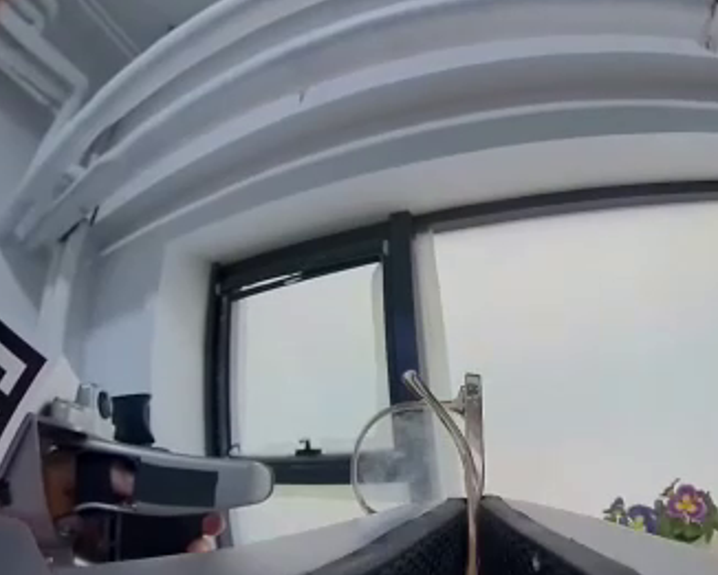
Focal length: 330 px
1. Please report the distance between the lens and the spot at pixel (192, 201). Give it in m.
1.46
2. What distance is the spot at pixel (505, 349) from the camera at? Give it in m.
1.03
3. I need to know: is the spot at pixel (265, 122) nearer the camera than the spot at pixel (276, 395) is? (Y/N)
Y
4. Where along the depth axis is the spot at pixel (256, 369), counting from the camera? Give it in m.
1.44
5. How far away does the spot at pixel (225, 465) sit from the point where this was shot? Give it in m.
0.18
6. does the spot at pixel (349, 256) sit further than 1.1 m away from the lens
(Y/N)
Y
